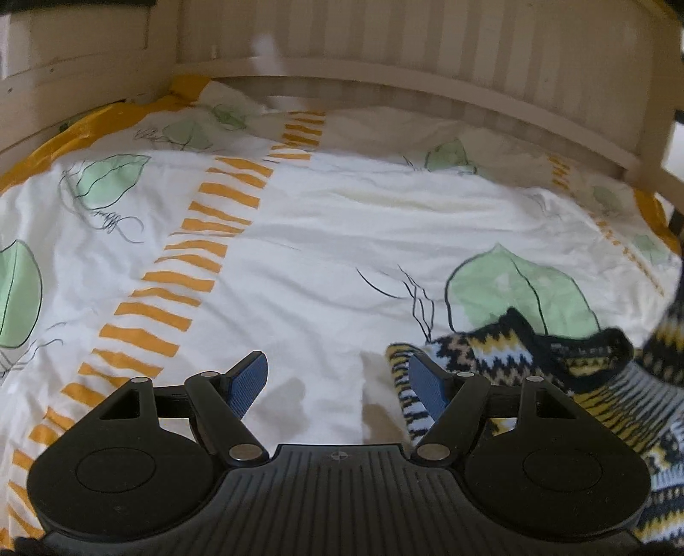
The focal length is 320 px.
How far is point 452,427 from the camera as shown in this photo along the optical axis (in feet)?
0.233

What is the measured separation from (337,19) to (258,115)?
0.436 meters

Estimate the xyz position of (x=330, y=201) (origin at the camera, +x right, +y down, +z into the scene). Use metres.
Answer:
(-0.012, -0.126, 0.449)

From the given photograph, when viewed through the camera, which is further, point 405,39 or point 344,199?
point 405,39

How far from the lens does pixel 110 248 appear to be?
1.150ft

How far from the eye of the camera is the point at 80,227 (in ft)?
1.107

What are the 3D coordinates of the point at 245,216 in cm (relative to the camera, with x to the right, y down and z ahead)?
(-13.1, -10.1, 42.7)

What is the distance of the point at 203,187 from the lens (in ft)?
1.379

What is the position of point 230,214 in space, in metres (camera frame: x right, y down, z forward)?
(-0.153, -0.105, 0.424)

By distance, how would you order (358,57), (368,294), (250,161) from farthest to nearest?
(358,57)
(250,161)
(368,294)

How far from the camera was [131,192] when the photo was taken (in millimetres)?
393

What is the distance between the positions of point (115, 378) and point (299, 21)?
106.5 centimetres

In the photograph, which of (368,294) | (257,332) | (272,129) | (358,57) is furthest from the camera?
(358,57)

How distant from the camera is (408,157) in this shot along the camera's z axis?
2.343ft

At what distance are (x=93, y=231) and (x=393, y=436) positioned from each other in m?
0.457

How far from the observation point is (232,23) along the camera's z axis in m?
0.742

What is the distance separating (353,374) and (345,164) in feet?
1.482

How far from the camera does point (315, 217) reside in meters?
0.438

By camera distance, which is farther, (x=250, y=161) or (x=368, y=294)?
(x=250, y=161)

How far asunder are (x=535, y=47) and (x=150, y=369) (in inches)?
50.09

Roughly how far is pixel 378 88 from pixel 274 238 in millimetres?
768

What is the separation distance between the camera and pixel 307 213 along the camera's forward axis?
0.438 metres

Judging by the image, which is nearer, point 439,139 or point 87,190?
point 87,190
